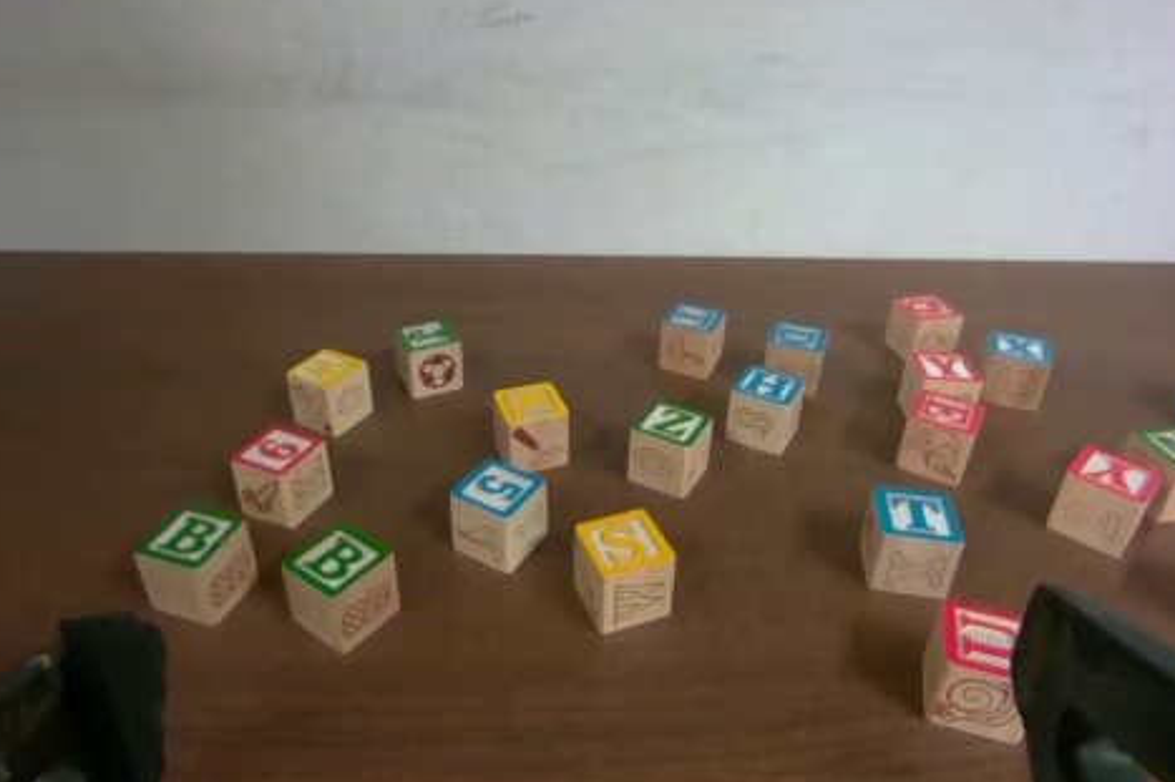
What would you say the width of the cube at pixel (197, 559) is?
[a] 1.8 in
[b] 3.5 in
a
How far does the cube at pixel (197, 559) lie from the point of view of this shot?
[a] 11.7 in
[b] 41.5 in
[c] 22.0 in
a
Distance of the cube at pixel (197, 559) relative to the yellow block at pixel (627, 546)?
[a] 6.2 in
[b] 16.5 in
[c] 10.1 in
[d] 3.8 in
a
